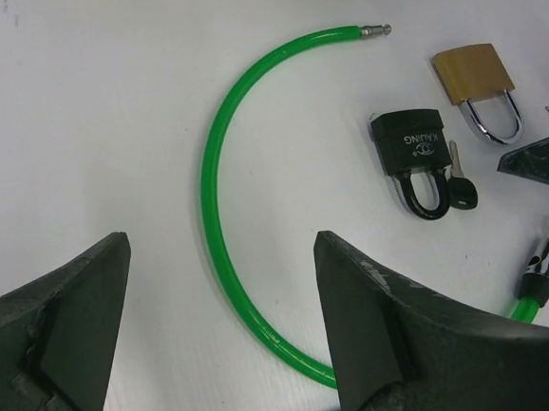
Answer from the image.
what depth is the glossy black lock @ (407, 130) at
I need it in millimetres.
320mm
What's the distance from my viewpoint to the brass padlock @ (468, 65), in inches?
14.7in
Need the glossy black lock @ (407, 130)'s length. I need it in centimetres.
8.7cm
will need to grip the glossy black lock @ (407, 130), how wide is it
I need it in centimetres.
5.3cm
